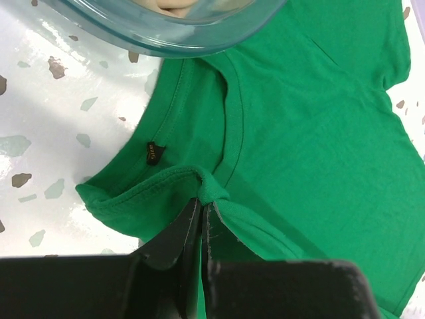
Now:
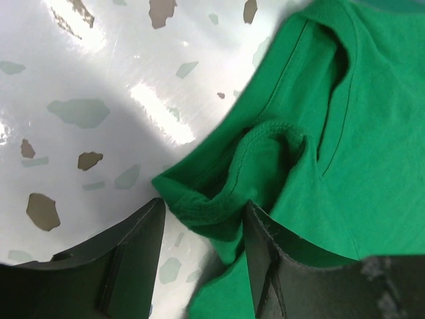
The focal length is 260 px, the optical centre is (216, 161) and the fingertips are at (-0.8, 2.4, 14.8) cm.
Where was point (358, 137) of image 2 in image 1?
[261, 135]
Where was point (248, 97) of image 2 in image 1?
[146, 117]
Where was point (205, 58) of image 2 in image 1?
[103, 93]
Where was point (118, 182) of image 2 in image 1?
[47, 193]
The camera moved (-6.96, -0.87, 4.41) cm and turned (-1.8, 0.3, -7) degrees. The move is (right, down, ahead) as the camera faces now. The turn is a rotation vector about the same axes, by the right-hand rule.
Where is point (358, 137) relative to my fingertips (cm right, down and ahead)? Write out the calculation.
Match in image 1: (261, 135)
Lens distortion: small
With the camera's turn undone = (261, 135) rotated by (1.8, -0.3, 7) degrees = (263, 132)
Shift in x = 263 - 358 = -95 px
Pixels from centre = 263 - 216 = 47 px
Depth = (focal length * move right - pixels from centre * move ahead) / shift = (260 * (-6.96) - 47 * 4.41) / (-95) = (-1809.6 - 207.27) / (-95) = -2016.87 / (-95) = 21.2 cm
Right of the camera = (x - centre x) * depth / focal length = (358 - 216) * 21.2 / 260 = 11.6 cm
Down from the camera = (y - centre y) * depth / focal length = (137 - 161) * 21.2 / 260 = -2.0 cm
Offset = (right, down, depth) - fingertips = (11.6, -2.0, 21.2) - (-0.8, 2.4, 14.8) = (12.4, -4.4, 6.4) cm
If I closed now, would that point be between the fingertips? no
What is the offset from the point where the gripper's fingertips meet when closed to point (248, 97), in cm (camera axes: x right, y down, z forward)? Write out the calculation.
Match in image 1: (146, 117)
Lens distortion: small
With the camera's turn undone = (146, 117) rotated by (1.8, -0.3, 7) degrees = (151, 100)
Shift in x = 151 - 248 = -97 px
Pixels from centre = 151 - 216 = -65 px
Depth = (focal length * move right - pixels from centre * move ahead) / shift = (260 * (-6.96) - (-65) * 4.41) / (-97) = (-1809.6 - (-286.65)) / (-97) = -1522.95 / (-97) = 15.7 cm
Right of the camera = (x - centre x) * depth / focal length = (248 - 216) * 15.7 / 260 = 1.9 cm
Down from the camera = (y - centre y) * depth / focal length = (97 - 161) * 15.7 / 260 = -3.9 cm
Offset = (right, down, depth) - fingertips = (1.9, -3.9, 15.7) - (-0.8, 2.4, 14.8) = (2.7, -6.3, 0.9) cm
If I closed now, would that point be between the fingertips? no
